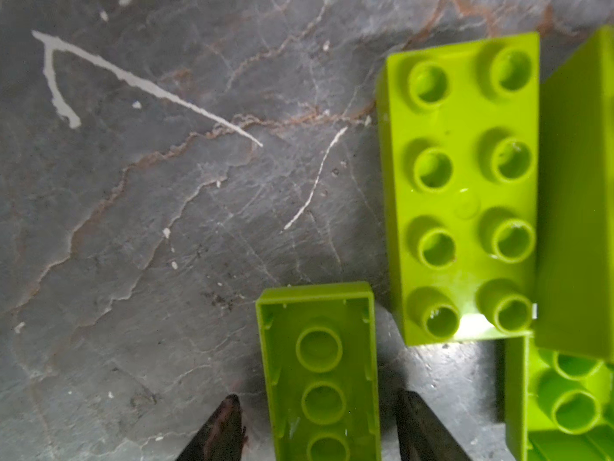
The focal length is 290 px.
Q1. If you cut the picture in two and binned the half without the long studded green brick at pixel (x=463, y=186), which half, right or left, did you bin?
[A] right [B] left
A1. [B]

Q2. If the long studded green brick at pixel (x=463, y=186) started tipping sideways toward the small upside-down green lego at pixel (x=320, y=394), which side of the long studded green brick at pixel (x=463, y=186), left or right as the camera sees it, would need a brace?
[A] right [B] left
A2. [B]

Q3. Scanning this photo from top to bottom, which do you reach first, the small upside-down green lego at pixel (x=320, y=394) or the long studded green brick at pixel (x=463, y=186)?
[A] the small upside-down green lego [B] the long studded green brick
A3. [B]

